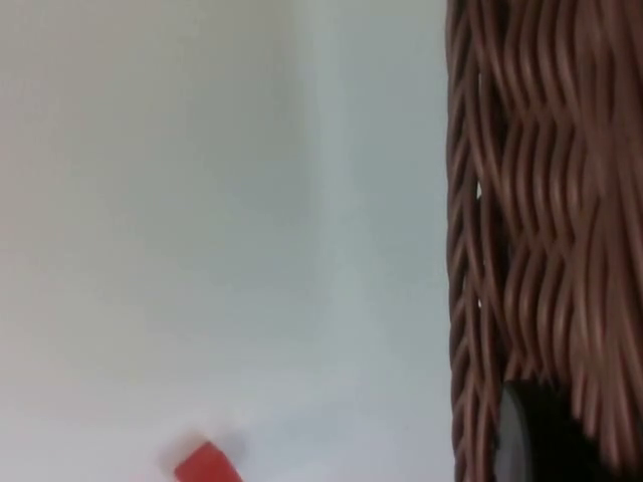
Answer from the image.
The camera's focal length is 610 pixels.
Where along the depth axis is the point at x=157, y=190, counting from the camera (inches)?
15.2
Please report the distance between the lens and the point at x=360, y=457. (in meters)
0.437
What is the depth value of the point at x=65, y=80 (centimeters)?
36.5
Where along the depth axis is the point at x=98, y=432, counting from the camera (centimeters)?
36.6
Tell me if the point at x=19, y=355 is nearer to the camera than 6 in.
no
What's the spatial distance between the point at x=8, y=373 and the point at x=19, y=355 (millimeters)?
11
